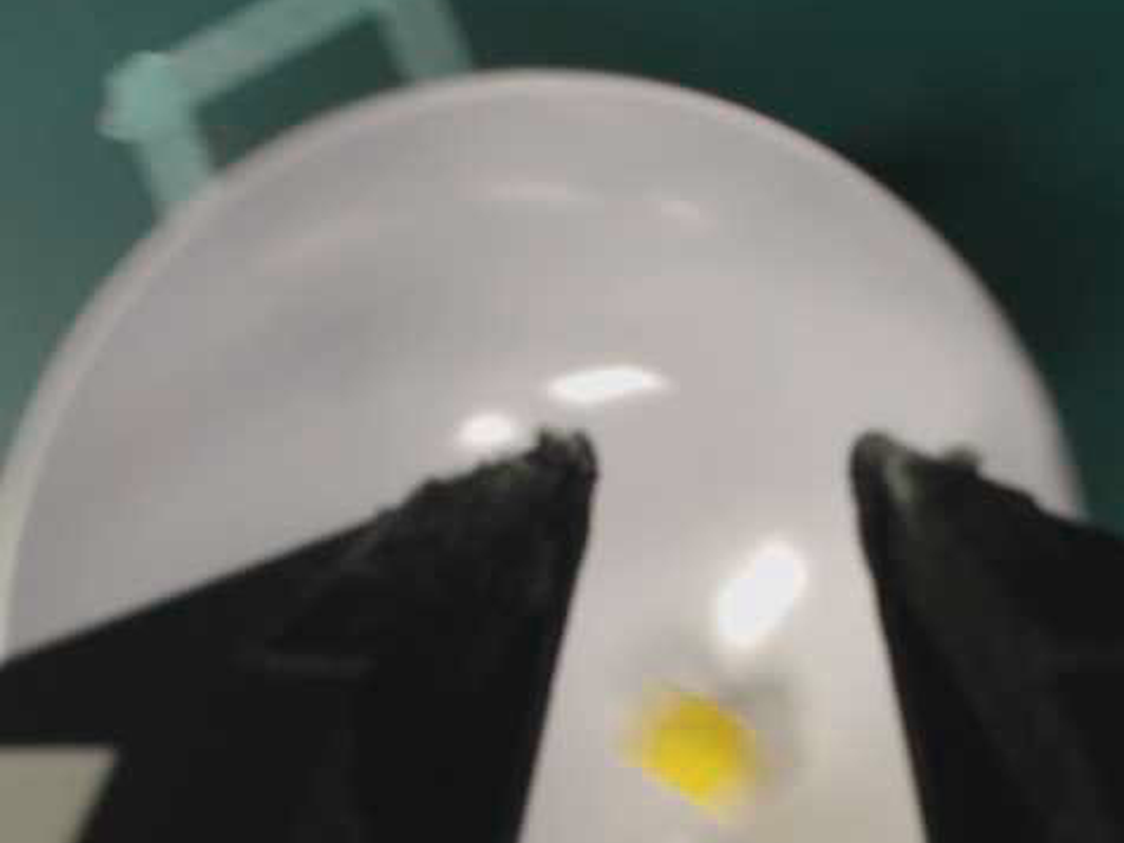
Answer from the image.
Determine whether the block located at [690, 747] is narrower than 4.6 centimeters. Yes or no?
yes

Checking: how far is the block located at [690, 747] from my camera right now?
26.9 centimeters

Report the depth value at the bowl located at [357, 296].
25.1 centimeters

